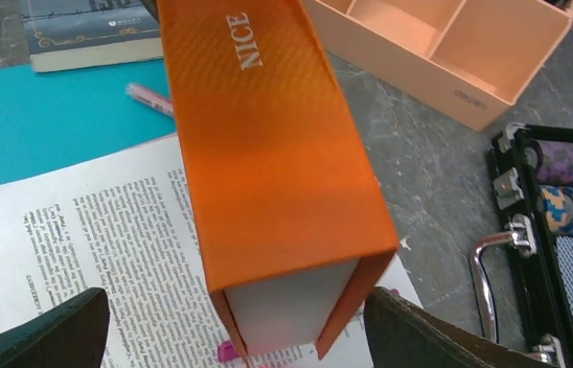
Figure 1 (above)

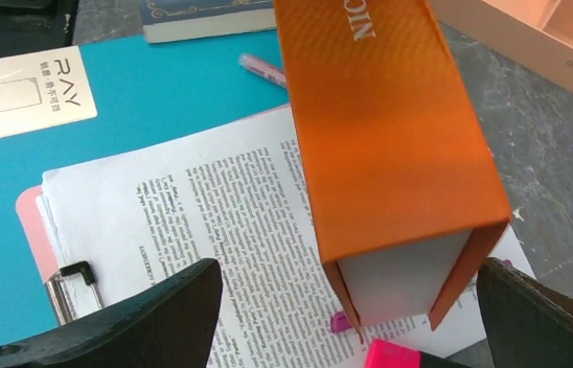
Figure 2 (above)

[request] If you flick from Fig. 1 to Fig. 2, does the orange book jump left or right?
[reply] right
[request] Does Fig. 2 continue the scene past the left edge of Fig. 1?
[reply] yes
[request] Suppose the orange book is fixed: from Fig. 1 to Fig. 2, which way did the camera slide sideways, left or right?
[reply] left
